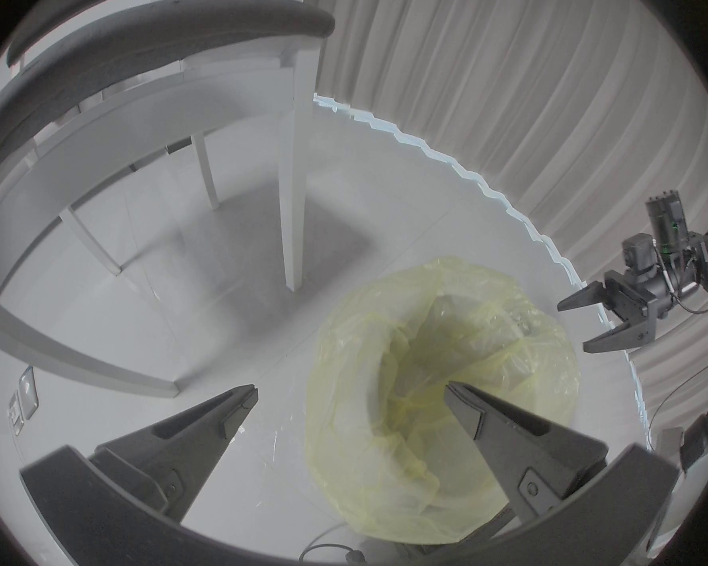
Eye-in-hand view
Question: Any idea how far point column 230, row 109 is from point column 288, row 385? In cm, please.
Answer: around 39.7 cm

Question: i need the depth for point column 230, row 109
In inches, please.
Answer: around 4.3 in

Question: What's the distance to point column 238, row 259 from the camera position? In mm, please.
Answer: around 450 mm

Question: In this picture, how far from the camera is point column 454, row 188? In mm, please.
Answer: around 912 mm

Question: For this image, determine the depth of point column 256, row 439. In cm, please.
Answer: around 27.9 cm

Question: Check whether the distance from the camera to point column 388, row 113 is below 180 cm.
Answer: yes

